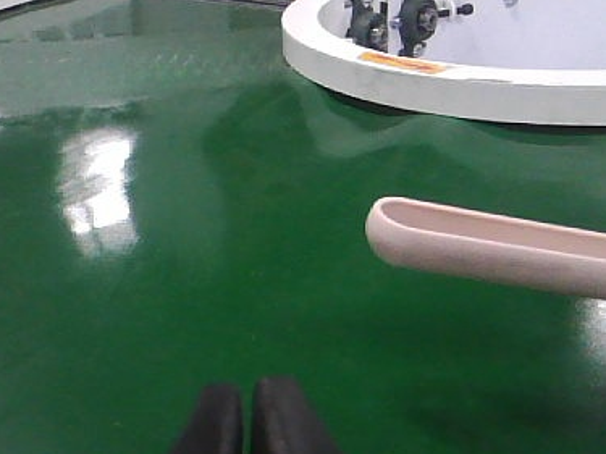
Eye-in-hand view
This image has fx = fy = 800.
> Give me the range from the camera to the surface at <97, 399>.
Approx. 35.8 centimetres
> How much is the distance from the surface at <311, 348> to the surface at <197, 257>?
Approx. 11.5 centimetres
> Camera distance of the surface at <212, 273>?
Approx. 45.6 centimetres
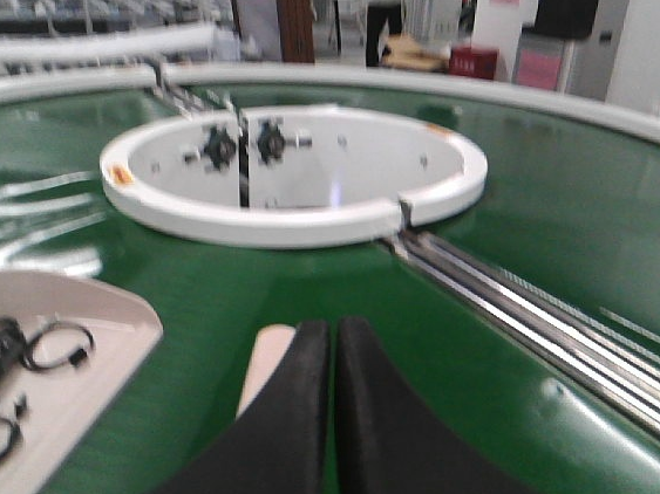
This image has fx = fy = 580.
> Give me the range from the camera to the surface at <515, 150>.
Approx. 117.5 centimetres
> How much is the distance from the surface at <7, 94> to the surface at <515, 150>?
Approx. 113.6 centimetres
> Camera distance of the surface at <262, 285>?
Approx. 65.2 centimetres
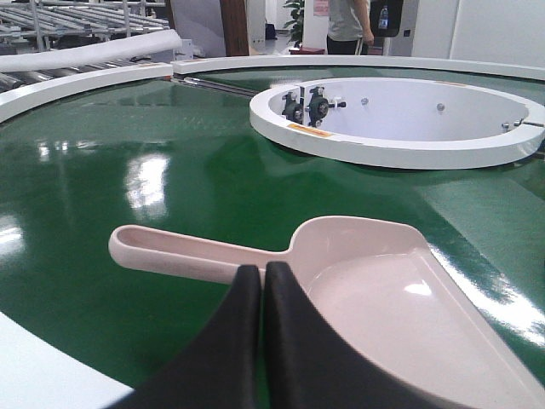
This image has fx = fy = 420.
> Give me the range from the camera to the surface at <274, 397>.
Approx. 9.3 centimetres
> How much is the distance from the surface at <194, 135> to the surface at <274, 397>?
Approx. 71.7 centimetres
> Camera distance of the surface at <478, 192>?
Approx. 55.9 centimetres
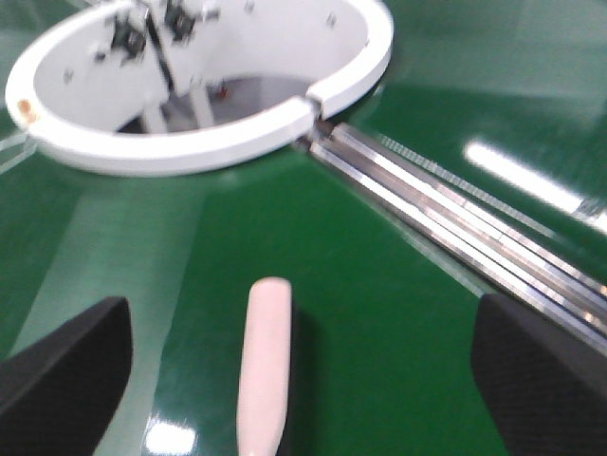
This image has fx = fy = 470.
> Give me the range from the camera to the surface at <273, 270>.
Approx. 50.0 centimetres
> How much is the distance from the surface at <545, 101> to the surface at <520, 383>?
Approx. 68.4 centimetres
> Camera distance of the surface at <520, 383>?
Approx. 9.9 centimetres
